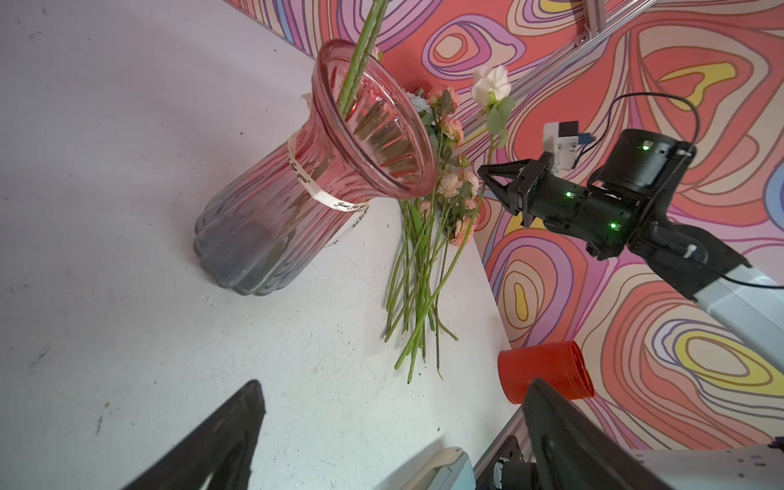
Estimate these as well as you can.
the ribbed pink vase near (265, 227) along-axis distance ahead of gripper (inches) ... 5.0
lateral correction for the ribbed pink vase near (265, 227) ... left
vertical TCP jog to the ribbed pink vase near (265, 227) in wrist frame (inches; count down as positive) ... -0.2
